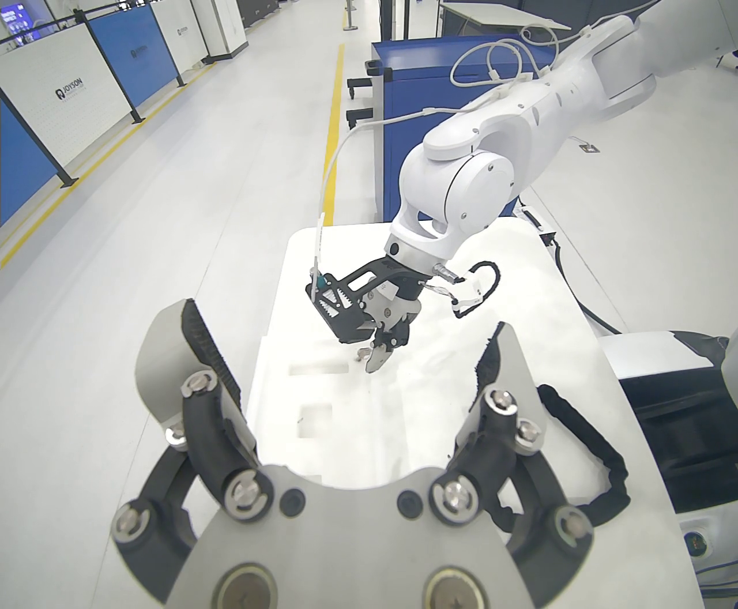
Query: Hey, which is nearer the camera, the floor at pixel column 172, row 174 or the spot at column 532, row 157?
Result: spot at column 532, row 157
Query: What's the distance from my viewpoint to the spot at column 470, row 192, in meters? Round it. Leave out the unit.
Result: 0.24
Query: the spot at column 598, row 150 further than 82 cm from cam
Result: yes
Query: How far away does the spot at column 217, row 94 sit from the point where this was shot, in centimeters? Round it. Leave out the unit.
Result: 338
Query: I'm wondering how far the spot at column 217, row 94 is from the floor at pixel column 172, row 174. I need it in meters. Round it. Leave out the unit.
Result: 1.99
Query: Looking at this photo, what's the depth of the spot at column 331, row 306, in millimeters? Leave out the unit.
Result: 272
